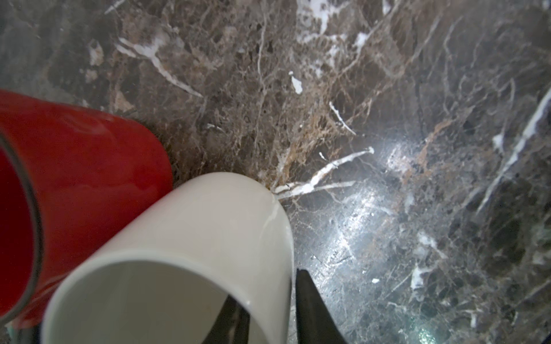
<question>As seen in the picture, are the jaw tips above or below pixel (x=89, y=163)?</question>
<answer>below</answer>
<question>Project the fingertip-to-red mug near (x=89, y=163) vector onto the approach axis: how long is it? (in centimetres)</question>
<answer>approx. 1.3 cm</answer>
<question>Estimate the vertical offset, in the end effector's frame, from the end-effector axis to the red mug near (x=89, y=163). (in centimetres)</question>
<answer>up by 5.4 cm</answer>
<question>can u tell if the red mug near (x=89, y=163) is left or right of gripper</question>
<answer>left</answer>
